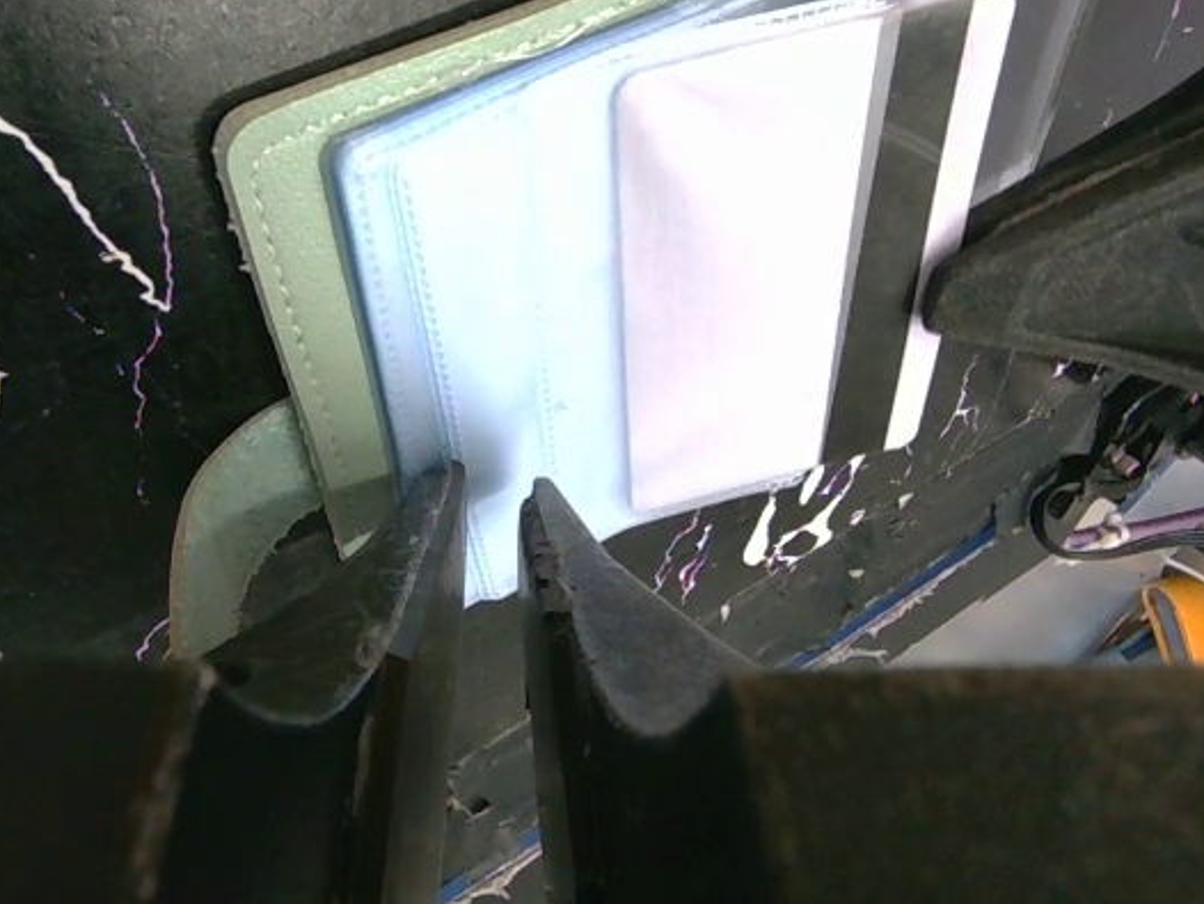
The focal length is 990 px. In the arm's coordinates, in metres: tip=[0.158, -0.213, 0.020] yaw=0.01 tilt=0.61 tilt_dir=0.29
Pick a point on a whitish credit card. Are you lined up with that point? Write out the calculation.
Whitish credit card: pixel (749, 264)
Going straight down, the gripper lands at: (479, 477)
Offset right in the image ≈ 0.043 m
Offset up in the image ≈ 0.026 m
Image right, in the arm's axes = (cos(yaw), sin(yaw)) = (cos(0.01), sin(0.01)) = (1.000, 0.010)
Image up, in the arm's axes = (-sin(yaw), cos(yaw)) = (-0.010, 1.000)
Move = offset right × image right + offset up × image up = 0.043 × (1.000, 0.010) + 0.026 × (-0.010, 1.000) = (0.043, 0.026) m
Target = tip + move = (0.158, -0.213) + (0.043, 0.026) = (0.201, -0.187) m
Length of the move = √(0.043² + 0.026²) = 0.050 m
Lined up (within 0.02 m)? 0.050 ≥ 0.02, so no
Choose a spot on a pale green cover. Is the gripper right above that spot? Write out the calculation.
Pale green cover: pixel (305, 195)
Going straight down, the gripper lands at: (479, 477)
Offset right in the image ≈ -0.020 m
Offset up in the image ≈ 0.054 m
Image right, in the arm's axes = (cos(yaw), sin(yaw)) = (cos(0.01), sin(0.01)) = (1.000, 0.010)
Image up, in the arm's axes = (-sin(yaw), cos(yaw)) = (-0.010, 1.000)
Move = offset right × image right + offset up × image up = -0.020 × (1.000, 0.010) + 0.054 × (-0.010, 1.000) = (-0.021, 0.054) m
Target = tip + move = (0.158, -0.213) + (-0.021, 0.054) = (0.137, -0.159) m
Length of the move = √((-0.021)² + 0.054²) = 0.058 m
Lined up (within 0.02 m)? 0.058 ≥ 0.02, so no
